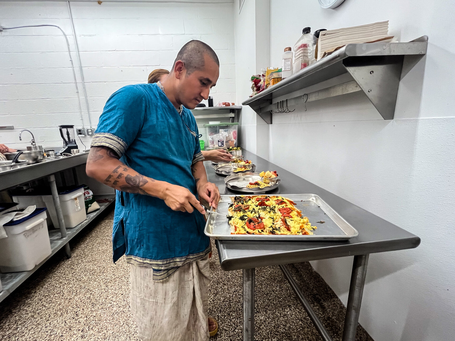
- Can you tell me which is farther away, the lid on bin at (24, 218) or the spot at (370, 132)?
- The lid on bin at (24, 218).
- Can you tell me which is farther away, the spot at (111, 151) or the plastic storage bin at (68, 207)?
- The plastic storage bin at (68, 207).
- Can you tell me which is farther away, the spot at (4, 254) or the spot at (84, 54)?
- The spot at (84, 54).
- Give the 3D distance separating the plastic storage bin at (68, 207) and the lid on bin at (24, 218).
- 0.53 meters.
- Distance of the round steel thali plate at (246, 180) from the lens?
- 1.29 meters.
- what is distance between the round steel thali plate at (246, 180) and the spot at (4, 254)
- 1.48 meters.
